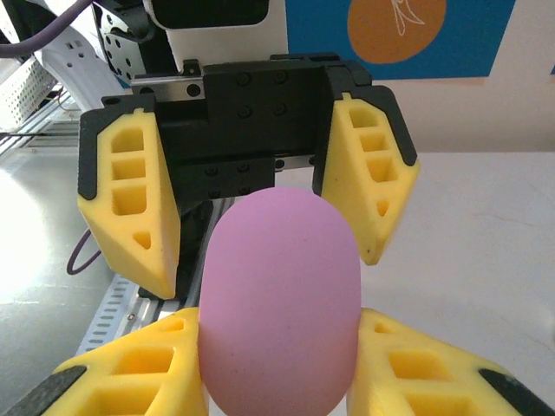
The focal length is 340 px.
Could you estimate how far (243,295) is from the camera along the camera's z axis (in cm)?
7.8

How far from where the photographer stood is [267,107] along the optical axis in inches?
5.98

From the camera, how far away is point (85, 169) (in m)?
0.110

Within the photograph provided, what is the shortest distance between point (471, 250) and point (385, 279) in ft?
0.468

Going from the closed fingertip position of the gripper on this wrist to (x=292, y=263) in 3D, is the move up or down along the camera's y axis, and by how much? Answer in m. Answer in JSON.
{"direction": "up", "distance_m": 0.021}

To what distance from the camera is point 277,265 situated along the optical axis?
0.079 metres

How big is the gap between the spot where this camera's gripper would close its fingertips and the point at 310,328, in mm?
19

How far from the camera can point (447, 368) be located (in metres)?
0.062

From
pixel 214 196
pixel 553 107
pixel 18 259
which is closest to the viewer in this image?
pixel 214 196

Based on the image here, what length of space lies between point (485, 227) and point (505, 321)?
0.535 ft

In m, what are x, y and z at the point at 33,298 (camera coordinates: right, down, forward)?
(-0.344, 0.129, 0.479)

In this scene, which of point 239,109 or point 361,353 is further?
point 239,109

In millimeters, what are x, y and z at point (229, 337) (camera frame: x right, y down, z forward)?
(-10, 29, 76)

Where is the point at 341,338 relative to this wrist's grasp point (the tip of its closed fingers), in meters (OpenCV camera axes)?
(0.013, -0.004, -0.018)

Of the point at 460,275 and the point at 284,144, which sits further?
the point at 460,275

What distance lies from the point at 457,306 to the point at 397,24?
0.466m

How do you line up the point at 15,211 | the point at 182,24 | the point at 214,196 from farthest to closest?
the point at 15,211 → the point at 214,196 → the point at 182,24

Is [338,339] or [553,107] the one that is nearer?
[338,339]

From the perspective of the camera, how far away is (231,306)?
0.254 ft

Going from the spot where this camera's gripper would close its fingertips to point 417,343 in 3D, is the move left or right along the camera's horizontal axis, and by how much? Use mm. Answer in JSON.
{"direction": "right", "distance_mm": 29}

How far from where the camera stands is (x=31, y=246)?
0.555 meters

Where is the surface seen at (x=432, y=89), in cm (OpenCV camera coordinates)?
(30.2, -22.9, 65.3)

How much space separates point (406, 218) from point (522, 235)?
0.551 feet

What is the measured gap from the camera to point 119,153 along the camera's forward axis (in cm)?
11.4

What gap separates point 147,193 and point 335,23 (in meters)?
0.589

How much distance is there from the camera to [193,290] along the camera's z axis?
18.60 inches

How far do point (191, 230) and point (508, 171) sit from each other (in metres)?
0.575
